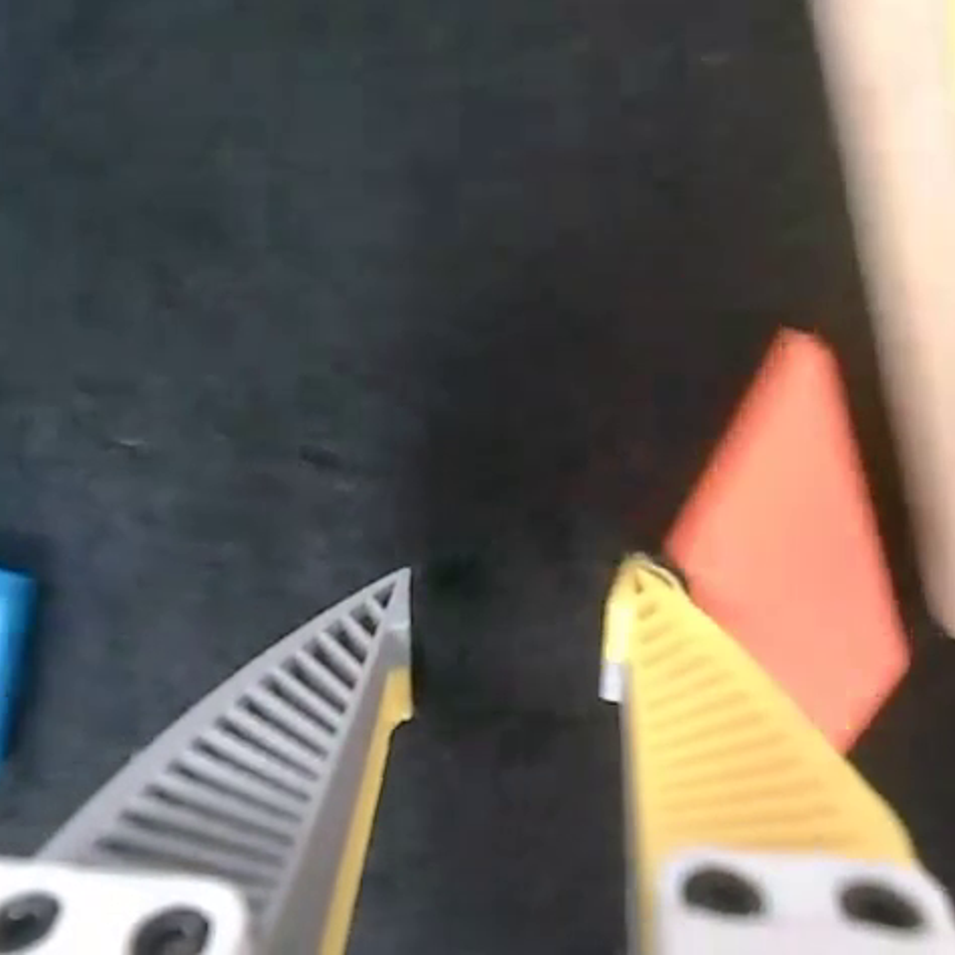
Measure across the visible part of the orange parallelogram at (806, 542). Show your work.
Physical span ≈ 2.7 cm
Edges: (684, 573), (878, 525)
Span in pixels = sqrt((878 - 684)^2 + (573 - 525)^2) = 200 px
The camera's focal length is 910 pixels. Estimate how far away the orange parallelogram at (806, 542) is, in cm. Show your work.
Distance = focal length * physical span / span in pixels = 910 * 2.7 / 200 = 12.3 cm
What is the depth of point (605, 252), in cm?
11.2
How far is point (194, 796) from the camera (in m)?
0.086
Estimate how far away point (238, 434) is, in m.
0.120
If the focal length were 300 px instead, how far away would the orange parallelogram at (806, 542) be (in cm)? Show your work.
Distance = focal length * physical span / span in pixels = 300 * 2.7 / 200 = 4.0 cm
